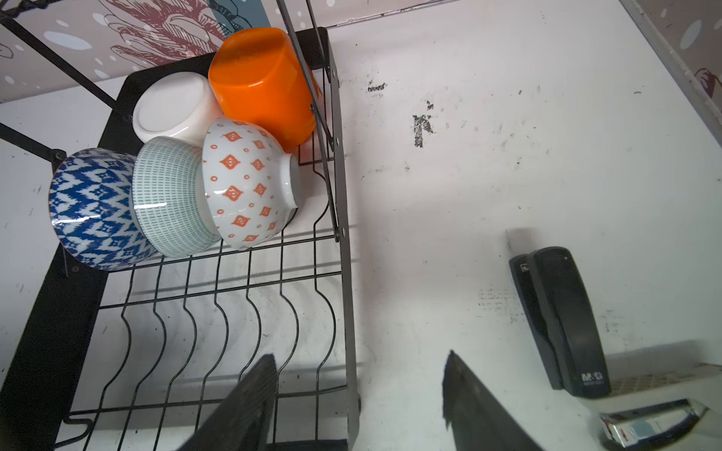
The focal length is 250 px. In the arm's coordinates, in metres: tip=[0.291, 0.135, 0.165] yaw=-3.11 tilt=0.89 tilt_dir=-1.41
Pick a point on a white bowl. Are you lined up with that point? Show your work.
White bowl: at (252, 180)
Spot straight below the gripper: (384, 351)
Gap right in the image ~ -0.091 m
Gap up in the image ~ 0.117 m
Image right, in the arm's axes = (cos(yaw), sin(yaw)) = (cos(-3.11), sin(-3.11)) = (-1.000, -0.032)
Image up, in the arm's axes = (-sin(yaw), cos(yaw)) = (0.032, -1.000)
Move = gap right * image right + gap up * image up = -0.091 * (-1.000, -0.032) + 0.117 * (0.032, -1.000) = (0.095, -0.114) m
Goal = tip + move = (0.291, 0.135) + (0.095, -0.114) = (0.386, 0.021) m
Length of the move = sqrt(0.095**2 + (-0.114)**2) = 0.148 m
Lined up (within 0.02 m)? 0.148 >= 0.02, so no
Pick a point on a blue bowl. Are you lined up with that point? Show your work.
Blue bowl: at (94, 221)
Spot straight below the gripper: (384, 351)
Gap right in the image ~ -0.236 m
Gap up in the image ~ 0.098 m
Image right, in the arm's axes = (cos(yaw), sin(yaw)) = (cos(-3.11), sin(-3.11)) = (-1.000, -0.032)
Image up, in the arm's axes = (-sin(yaw), cos(yaw)) = (0.032, -1.000)
Move = gap right * image right + gap up * image up = -0.236 * (-1.000, -0.032) + 0.098 * (0.032, -1.000) = (0.239, -0.090) m
Goal = tip + move = (0.291, 0.135) + (0.239, -0.090) = (0.530, 0.045) m
Length of the move = sqrt(0.239**2 + (-0.090)**2) = 0.255 m
Lined up (within 0.02 m)? 0.255 >= 0.02, so no
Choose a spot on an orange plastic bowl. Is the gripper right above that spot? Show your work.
Orange plastic bowl: at (261, 93)
Spot straight below the gripper: (384, 351)
Gap right in the image ~ -0.104 m
Gap up in the image ~ 0.219 m
Image right, in the arm's axes = (cos(yaw), sin(yaw)) = (cos(-3.11), sin(-3.11)) = (-1.000, -0.032)
Image up, in the arm's axes = (-sin(yaw), cos(yaw)) = (0.032, -1.000)
Move = gap right * image right + gap up * image up = -0.104 * (-1.000, -0.032) + 0.219 * (0.032, -1.000) = (0.111, -0.216) m
Goal = tip + move = (0.291, 0.135) + (0.111, -0.216) = (0.402, -0.081) m
Length of the move = sqrt(0.111**2 + (-0.216)**2) = 0.243 m
Lined up (within 0.02 m)? 0.243 >= 0.02, so no
